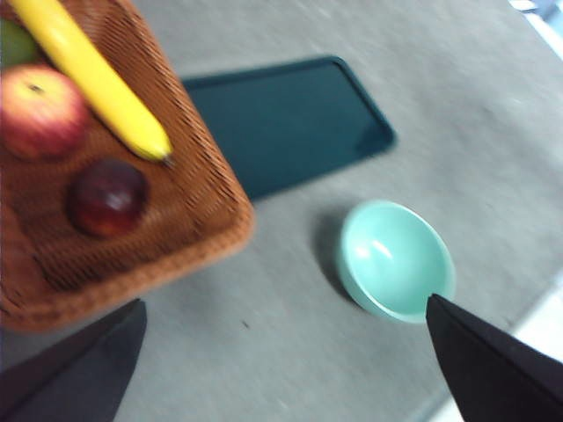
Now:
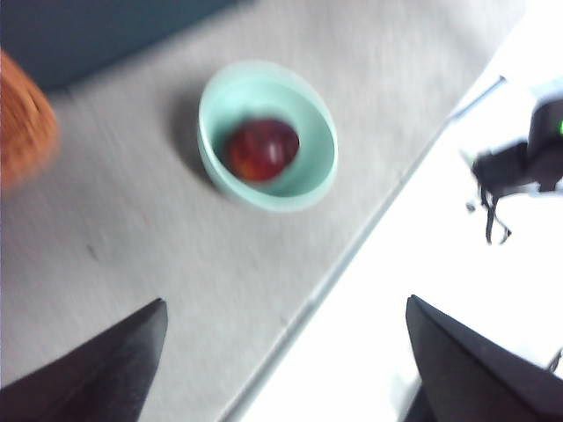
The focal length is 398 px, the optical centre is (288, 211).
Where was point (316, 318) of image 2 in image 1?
out of view
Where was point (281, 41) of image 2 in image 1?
[408, 185]
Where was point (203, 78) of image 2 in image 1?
[344, 206]
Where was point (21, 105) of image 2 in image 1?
[235, 210]
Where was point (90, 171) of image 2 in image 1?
[255, 263]
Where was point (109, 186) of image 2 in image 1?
[266, 277]
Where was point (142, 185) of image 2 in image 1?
[288, 281]
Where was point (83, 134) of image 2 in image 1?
[255, 234]
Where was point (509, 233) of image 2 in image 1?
out of view
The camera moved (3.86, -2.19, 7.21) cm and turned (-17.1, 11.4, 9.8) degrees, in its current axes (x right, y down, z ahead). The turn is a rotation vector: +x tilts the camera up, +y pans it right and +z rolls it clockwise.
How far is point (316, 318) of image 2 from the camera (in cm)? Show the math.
Match in image 1: out of view, so can't triangulate
Estimated depth ≈ 35.4 cm
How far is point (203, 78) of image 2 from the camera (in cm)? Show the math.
Match in image 1: (344, 206)
Lens distortion: small
With the camera's turn undone = (344, 206) rotated by (17.1, -11.4, -9.8) degrees = (253, 81)
Shift in x = 253 - 203 = 50 px
Pixels from centre = 253 - 288 = -35 px
Depth = (focal length · move right - pixels from centre · move ahead) / shift = (398 · 3.86 - (-35) · 7.21) / 50 = (1536.28 - (-252.35)) / 50 = 1788.63 / 50 = 35.8 cm
